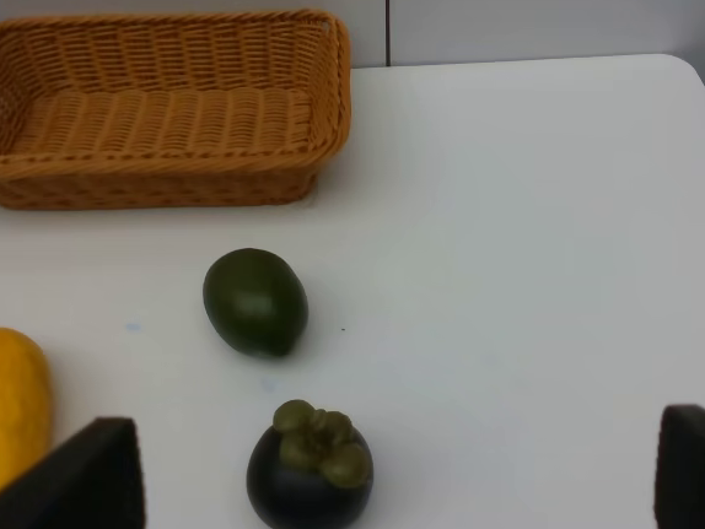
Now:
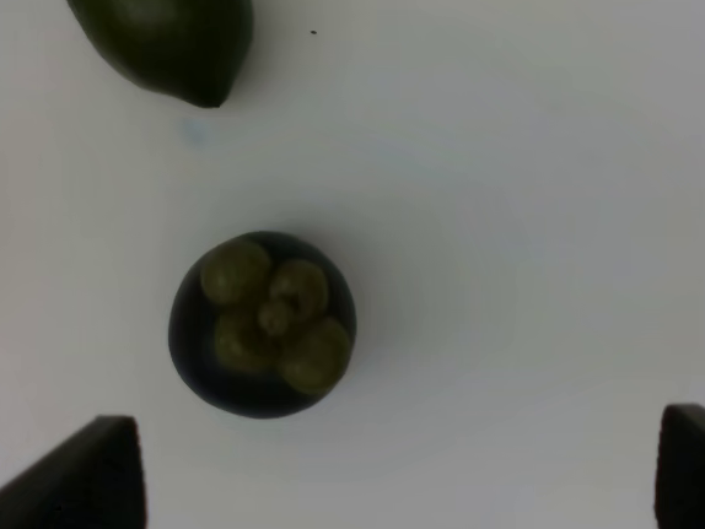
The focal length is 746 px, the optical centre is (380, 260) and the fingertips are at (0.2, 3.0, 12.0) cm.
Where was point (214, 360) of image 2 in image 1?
[277, 475]
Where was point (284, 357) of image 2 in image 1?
[324, 463]
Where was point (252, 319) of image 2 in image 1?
[304, 438]
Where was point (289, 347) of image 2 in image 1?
[328, 458]
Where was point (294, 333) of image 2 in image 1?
[331, 449]
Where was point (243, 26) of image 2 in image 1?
[302, 311]
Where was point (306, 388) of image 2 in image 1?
[340, 482]
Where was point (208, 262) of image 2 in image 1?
[278, 412]
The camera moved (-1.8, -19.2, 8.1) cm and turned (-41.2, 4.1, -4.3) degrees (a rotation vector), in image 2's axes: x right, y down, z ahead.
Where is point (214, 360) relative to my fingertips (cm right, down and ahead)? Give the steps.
Same point in image 1: (277, 475)
Lens distortion: small
Without the rotation = (277, 475) rotated by (41.2, -4.1, 4.3) degrees = (216, -102)
Shift in y = -102 - 360 = -462 px
Pixels from centre = -102 - 260 = -362 px
Depth = (focal length · move down - pixels from centre · move ahead) / shift = (746 · (-19.2) - (-362) · 8.1) / (-462) = (-14323.2 - (-2932.2)) / (-462) = -11391 / (-462) = 24.7 cm
Right of the camera = (x - centre x) · depth / focal length = (214 - 380) · 24.7 / 746 = -5.5 cm
Down from the camera = (y - centre y) · depth / focal length = (360 - 260) · 24.7 / 746 = 3.3 cm
From the fingertips = (right, down, depth) - fingertips = (-5.5, 3.3, 24.7) - (0.2, 3.0, 12.0) = (-5.7, 0.3, 12.7) cm
Between the fingers? no
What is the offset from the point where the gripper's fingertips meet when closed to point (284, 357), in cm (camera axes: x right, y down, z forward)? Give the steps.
Same point in image 1: (324, 463)
Lens distortion: small
Without the rotation = (324, 463) rotated by (41.2, -4.1, 4.3) degrees = (267, -112)
Shift in y = -112 - 357 = -469 px
Pixels from centre = -112 - 260 = -372 px
Depth = (focal length · move down - pixels from centre · move ahead) / shift = (746 · (-19.2) - (-372) · 8.1) / (-469) = (-14323.2 - (-3013.2)) / (-469) = -11310 / (-469) = 24.1 cm
Right of the camera = (x - centre x) · depth / focal length = (284 - 380) · 24.1 / 746 = -3.1 cm
Down from the camera = (y - centre y) · depth / focal length = (357 - 260) · 24.1 / 746 = 3.1 cm
From the fingertips = (right, down, depth) - fingertips = (-3.1, 3.1, 24.1) - (0.2, 3.0, 12.0) = (-3.3, 0.1, 12.1) cm
Between the fingers? no
